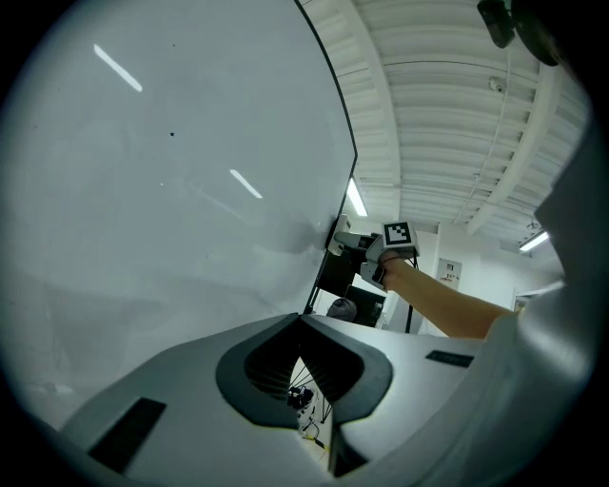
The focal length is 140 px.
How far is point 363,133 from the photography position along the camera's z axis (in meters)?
1.466

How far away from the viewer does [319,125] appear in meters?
0.255

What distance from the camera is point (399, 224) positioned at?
0.289 metres

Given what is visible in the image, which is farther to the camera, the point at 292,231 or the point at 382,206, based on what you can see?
the point at 382,206

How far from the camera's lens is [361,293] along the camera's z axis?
132.5 cm

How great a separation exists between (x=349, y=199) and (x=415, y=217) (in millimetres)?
1517

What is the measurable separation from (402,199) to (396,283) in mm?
2805

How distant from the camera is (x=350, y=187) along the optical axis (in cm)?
200.5

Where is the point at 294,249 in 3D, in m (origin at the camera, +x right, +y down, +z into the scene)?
(-0.014, 0.022, 0.281)

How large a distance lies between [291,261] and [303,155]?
0.200 meters

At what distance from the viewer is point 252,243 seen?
0.189 meters

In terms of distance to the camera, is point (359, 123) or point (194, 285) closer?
point (194, 285)

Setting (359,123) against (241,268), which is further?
(359,123)

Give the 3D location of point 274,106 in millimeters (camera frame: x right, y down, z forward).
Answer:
(-37, -185, 156)

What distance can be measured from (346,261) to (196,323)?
198.2cm

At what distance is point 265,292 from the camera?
0.766ft

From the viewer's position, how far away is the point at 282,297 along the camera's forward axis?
28.0 cm
